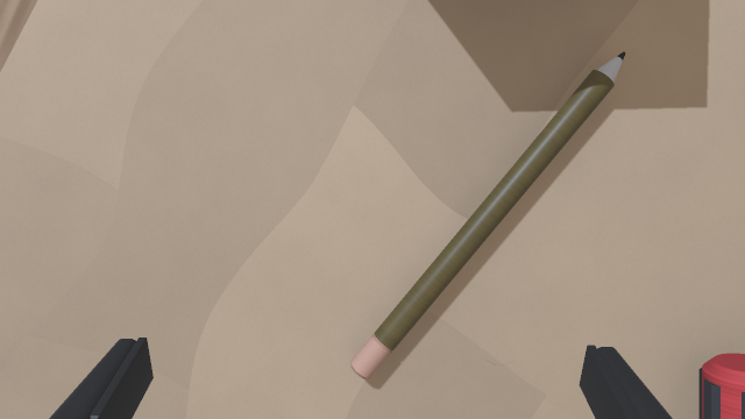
Please say whether the pen lies to the right of the robot's hand.
[1] Yes [2] No
[1]
how much to nudge the hand left or right for point 298,15
[1] 2.2 centimetres to the right [2] 2.2 centimetres to the left
[2]
Left/right offset of point 314,302 with respect to the end effector?
1.8 centimetres to the left
Approach-axis distance from fingertips to the pen, please.
[1] 2.4 centimetres [2] 5.3 centimetres [3] 1.1 centimetres
[2]
How far from the tips of my gripper is point 568,4?
[1] 6.4 centimetres [2] 12.7 centimetres
[2]
What is the remaining forward travel for the fingers to reach point 298,15?
[1] 3.1 centimetres [2] 5.0 centimetres [3] 8.0 centimetres [4] 13.0 centimetres
[3]
